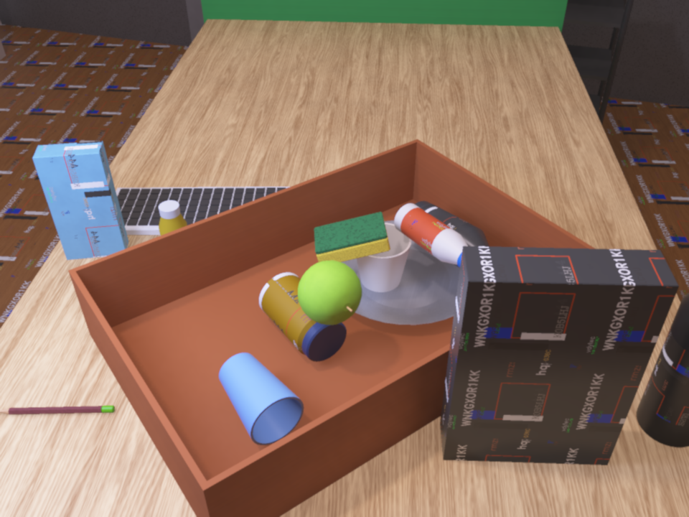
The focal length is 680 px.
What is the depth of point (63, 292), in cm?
104.7
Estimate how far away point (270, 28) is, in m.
1.906
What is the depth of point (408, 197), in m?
1.223
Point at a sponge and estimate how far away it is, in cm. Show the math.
Pixel: (352, 238)
Edges: (315, 247), (386, 230)
Size in pixels = sqrt((386 - 315)**2 + (247 - 230)**2) = 73 px
Actual size ~ 10.3 cm
Depth = focal length * actual size / size in pixels = 680 * 10.3 / 73 = 95.9 cm
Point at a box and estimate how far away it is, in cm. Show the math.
Pixel: (82, 198)
Edges: (49, 207), (115, 190)
Size in pixels = sqrt((115 - 49)**2 + (207 - 190)**2) = 68 px
Actual size ~ 10.3 cm
Depth = focal length * actual size / size in pixels = 680 * 10.3 / 68 = 103.0 cm
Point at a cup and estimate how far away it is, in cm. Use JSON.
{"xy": [385, 268], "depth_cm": 99.0}
